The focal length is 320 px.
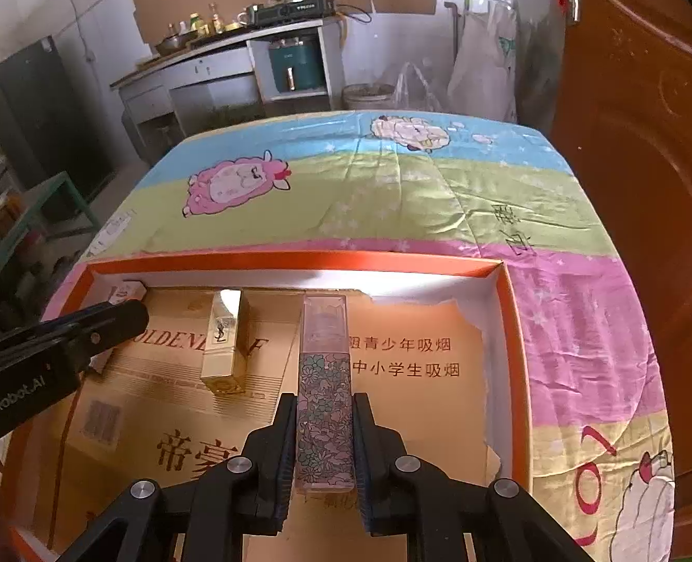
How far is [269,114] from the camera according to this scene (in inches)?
56.22

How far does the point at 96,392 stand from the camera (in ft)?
0.51

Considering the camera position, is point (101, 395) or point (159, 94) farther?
point (159, 94)

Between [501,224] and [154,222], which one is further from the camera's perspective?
[154,222]

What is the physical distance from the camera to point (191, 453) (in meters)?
0.13

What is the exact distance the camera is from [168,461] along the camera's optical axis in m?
0.13

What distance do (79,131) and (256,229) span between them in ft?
8.75

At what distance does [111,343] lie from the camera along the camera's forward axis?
0.12 metres

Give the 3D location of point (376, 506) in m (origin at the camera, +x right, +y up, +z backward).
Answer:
(0.008, -0.054, -0.064)

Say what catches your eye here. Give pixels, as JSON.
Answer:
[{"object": "tall clear floral case", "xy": [325, 395]}]

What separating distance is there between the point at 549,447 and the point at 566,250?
152 mm

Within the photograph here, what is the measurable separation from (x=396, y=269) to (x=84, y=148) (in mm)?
2783

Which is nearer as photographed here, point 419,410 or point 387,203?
point 419,410

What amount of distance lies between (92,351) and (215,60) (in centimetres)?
156.0

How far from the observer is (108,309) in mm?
123

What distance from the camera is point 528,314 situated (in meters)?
0.17

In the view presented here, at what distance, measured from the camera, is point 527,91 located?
3.270 ft

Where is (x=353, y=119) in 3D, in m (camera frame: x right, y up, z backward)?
(0.012, 0.205, -0.370)
